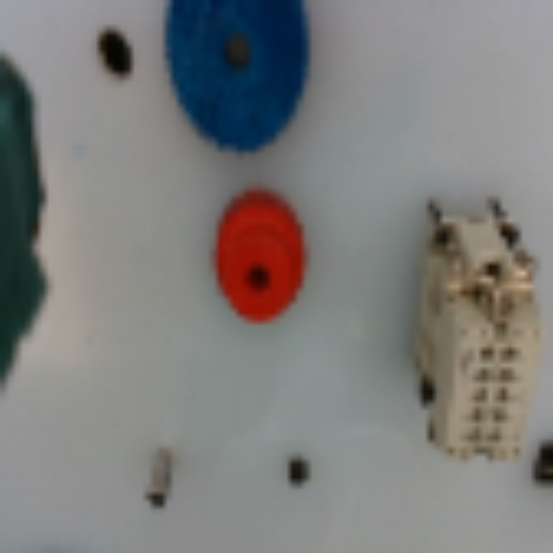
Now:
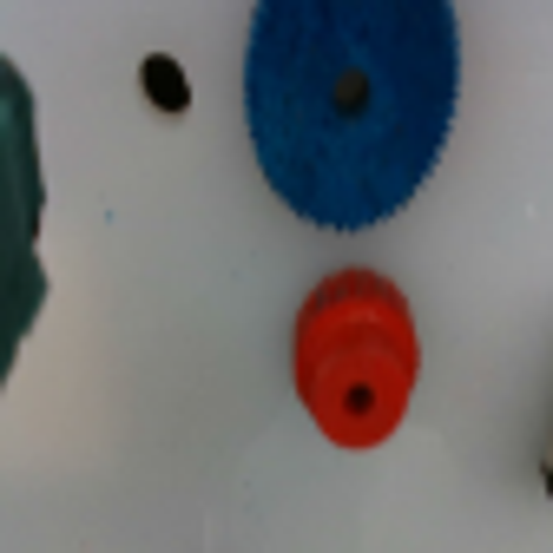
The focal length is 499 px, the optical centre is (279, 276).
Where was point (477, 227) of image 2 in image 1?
out of view
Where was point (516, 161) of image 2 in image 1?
out of view
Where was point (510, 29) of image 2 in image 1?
out of view
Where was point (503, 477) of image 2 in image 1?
out of view
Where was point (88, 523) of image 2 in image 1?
out of view
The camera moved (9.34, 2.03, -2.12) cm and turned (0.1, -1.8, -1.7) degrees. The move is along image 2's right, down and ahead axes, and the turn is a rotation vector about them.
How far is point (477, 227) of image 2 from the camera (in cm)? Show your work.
Match in image 1: out of view, so can't triangulate
Estimated depth ≈ 31.8 cm
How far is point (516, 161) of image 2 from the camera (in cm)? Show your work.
Match in image 1: out of view, so can't triangulate
Estimated depth ≈ 30.4 cm
